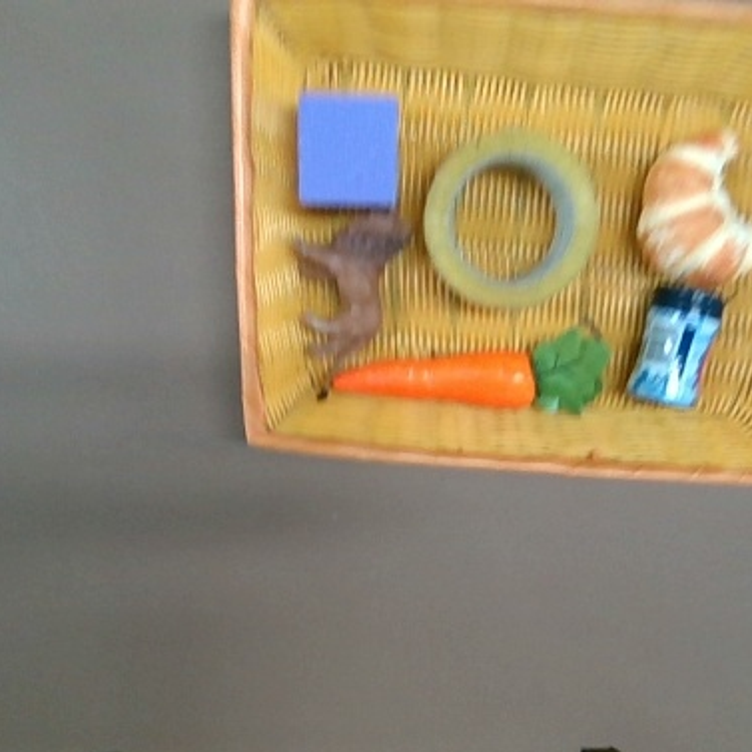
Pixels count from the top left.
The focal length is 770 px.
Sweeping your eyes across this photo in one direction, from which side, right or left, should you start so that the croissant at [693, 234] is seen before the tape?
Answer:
right
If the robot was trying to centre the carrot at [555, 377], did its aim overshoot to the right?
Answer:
no
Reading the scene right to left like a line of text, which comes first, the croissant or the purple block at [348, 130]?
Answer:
the croissant
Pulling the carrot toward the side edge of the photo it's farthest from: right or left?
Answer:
left
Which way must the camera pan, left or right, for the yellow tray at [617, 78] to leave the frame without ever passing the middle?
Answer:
left
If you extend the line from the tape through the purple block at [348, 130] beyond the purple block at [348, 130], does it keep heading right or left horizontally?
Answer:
left
